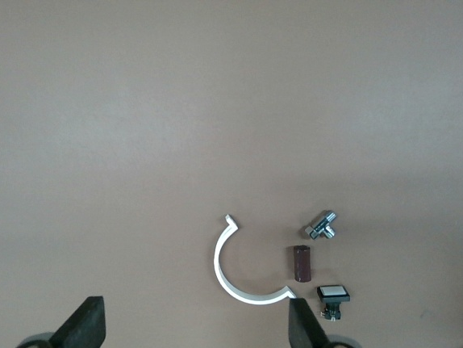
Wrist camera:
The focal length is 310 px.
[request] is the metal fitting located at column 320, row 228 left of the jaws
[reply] No
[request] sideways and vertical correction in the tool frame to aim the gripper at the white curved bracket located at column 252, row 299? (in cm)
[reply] Right 7.6 cm and down 16.2 cm
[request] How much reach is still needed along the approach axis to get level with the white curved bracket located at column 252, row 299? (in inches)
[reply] 15.8 in
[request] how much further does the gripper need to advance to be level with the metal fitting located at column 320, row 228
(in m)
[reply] 0.386 m
